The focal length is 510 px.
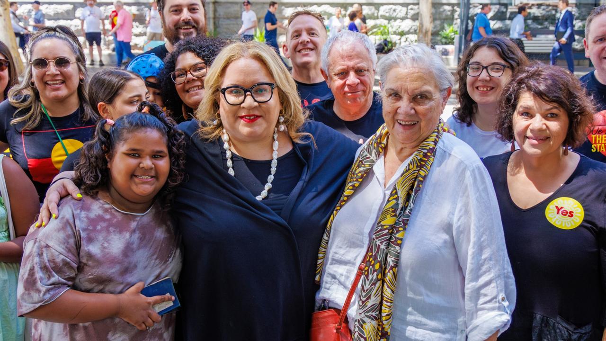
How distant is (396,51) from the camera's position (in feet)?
8.02

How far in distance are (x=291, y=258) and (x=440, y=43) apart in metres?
15.9

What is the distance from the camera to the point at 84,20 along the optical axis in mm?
15641

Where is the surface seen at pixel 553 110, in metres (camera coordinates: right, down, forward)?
(1.25, -0.30, 2.53)

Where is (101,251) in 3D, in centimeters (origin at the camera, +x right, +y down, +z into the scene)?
(-93, 37, 234)

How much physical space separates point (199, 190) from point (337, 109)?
5.06 feet

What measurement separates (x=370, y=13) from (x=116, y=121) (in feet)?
51.6

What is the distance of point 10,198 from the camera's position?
9.23 feet

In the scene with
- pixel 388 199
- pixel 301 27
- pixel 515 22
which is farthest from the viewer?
pixel 515 22

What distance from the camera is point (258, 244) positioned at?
8.07 ft

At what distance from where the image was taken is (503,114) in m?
2.76

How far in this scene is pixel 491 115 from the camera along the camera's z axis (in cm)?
348

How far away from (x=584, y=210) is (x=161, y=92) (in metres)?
2.83

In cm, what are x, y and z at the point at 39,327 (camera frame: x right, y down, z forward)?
(-128, 76, 247)

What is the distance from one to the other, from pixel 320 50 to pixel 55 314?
329 cm

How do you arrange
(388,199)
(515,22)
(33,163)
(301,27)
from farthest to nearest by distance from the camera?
(515,22)
(301,27)
(33,163)
(388,199)

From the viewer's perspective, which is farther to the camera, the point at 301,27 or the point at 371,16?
the point at 371,16

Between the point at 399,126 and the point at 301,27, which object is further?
the point at 301,27

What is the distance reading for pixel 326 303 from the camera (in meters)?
2.61

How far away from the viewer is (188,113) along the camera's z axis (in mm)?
3646

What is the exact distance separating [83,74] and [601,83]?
11.7 ft

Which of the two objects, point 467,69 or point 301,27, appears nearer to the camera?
point 467,69

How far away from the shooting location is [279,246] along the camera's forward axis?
2471mm
